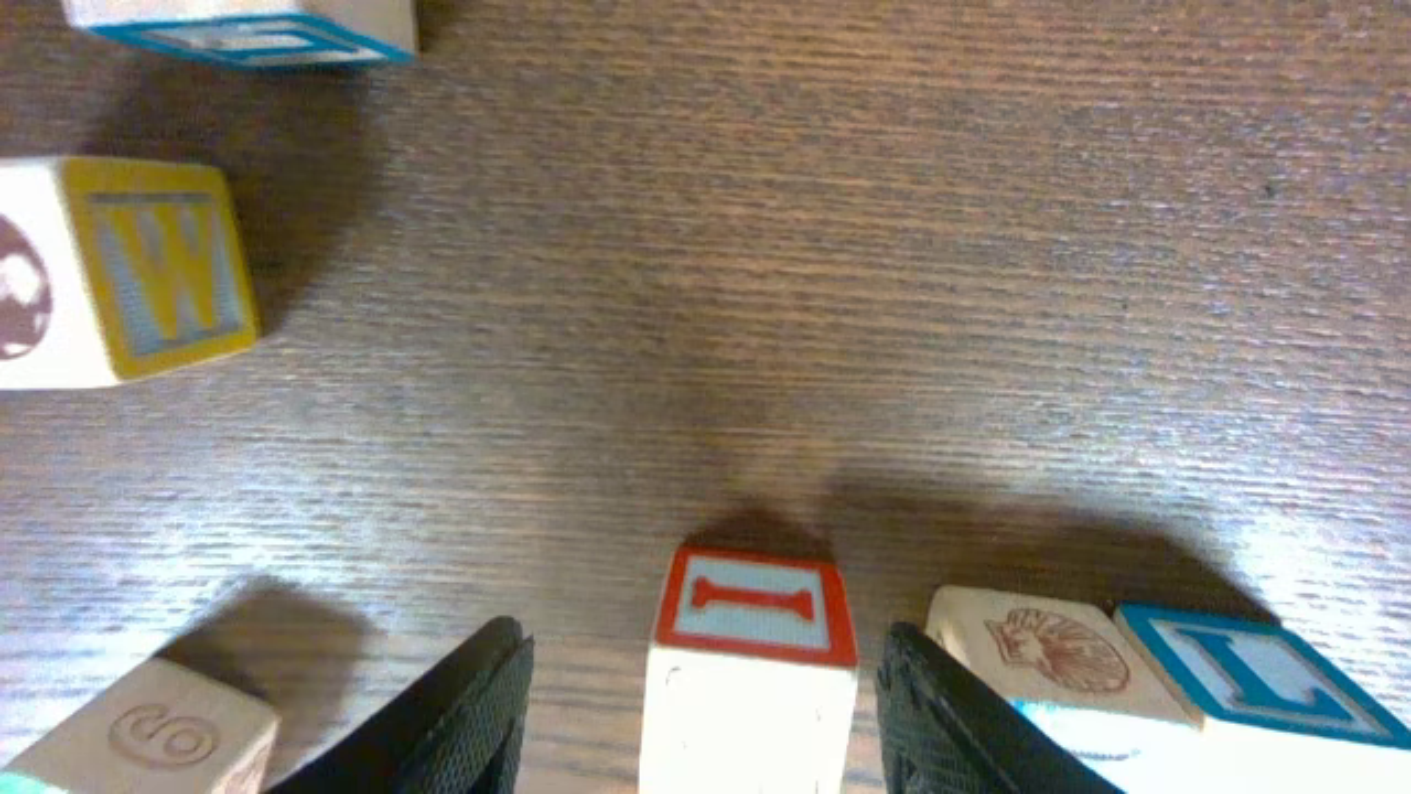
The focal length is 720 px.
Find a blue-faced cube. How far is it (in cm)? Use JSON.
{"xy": [252, 34], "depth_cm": 8.8}
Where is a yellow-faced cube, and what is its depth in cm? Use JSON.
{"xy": [124, 276], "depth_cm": 9.8}
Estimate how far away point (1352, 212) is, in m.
0.10
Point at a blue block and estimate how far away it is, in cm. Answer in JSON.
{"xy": [1251, 673], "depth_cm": 10.6}
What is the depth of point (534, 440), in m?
0.12
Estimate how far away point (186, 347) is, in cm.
10.7
